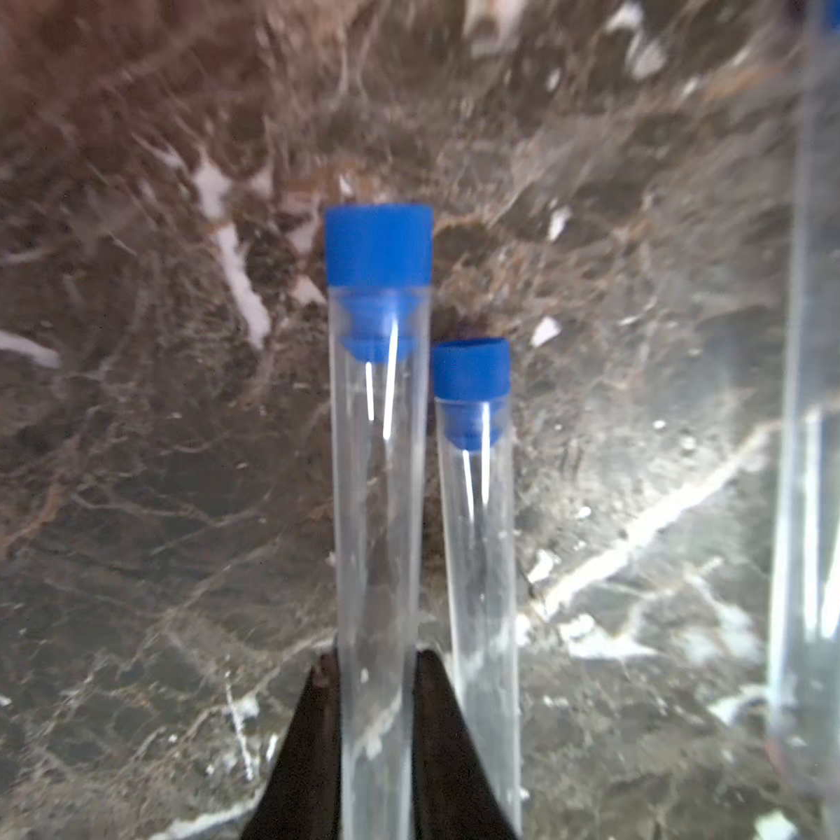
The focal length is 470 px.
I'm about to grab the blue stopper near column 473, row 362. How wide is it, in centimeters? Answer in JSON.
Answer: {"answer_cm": 1.5}
